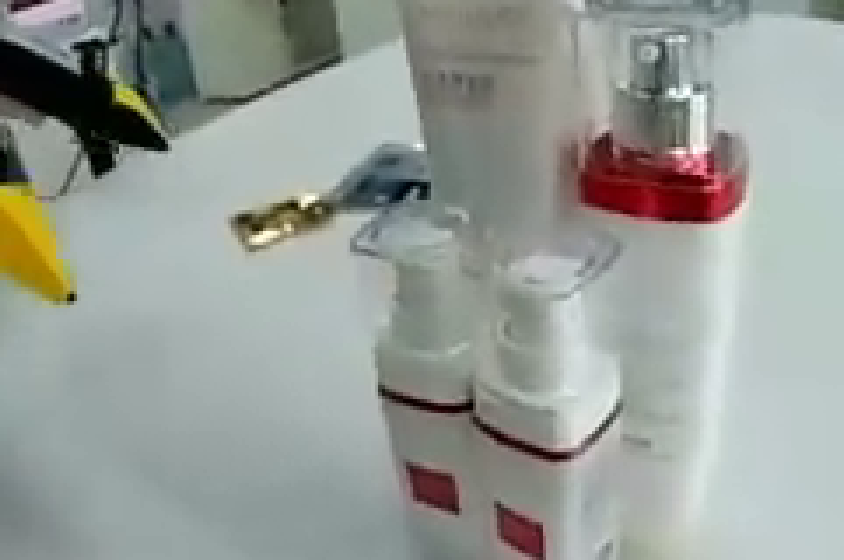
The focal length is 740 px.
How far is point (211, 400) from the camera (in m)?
0.333
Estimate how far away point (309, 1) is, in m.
3.563
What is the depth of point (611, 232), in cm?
17.0
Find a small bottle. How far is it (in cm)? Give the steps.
Position in the image: (544, 425)
Edge pixels: (474, 439), (614, 439)
Size in the image = 614 - 474 = 140 px
Physical size ≈ 3.2 cm
Distance = focal length · physical size / size in the image = 740 · 3.2 / 140 = 16.9 cm
